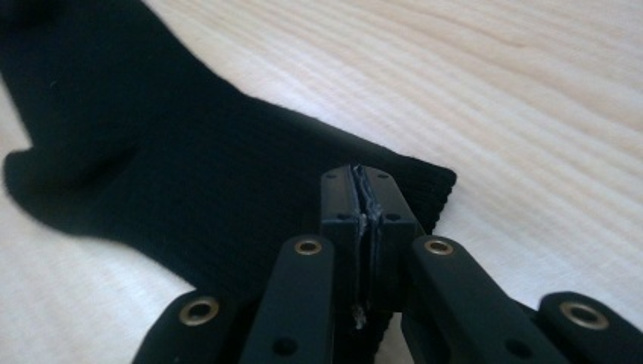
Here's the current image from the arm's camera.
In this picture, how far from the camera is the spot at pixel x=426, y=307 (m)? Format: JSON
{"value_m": 0.063}
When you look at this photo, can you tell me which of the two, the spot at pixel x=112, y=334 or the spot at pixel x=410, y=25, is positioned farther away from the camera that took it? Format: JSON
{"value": "spot at pixel x=410, y=25"}
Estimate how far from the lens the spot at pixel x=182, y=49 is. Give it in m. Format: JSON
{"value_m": 0.162}
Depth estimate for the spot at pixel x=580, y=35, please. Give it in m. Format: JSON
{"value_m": 0.147}
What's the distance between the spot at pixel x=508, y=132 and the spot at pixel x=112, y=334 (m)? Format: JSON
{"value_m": 0.156}
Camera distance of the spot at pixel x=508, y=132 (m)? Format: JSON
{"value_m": 0.127}
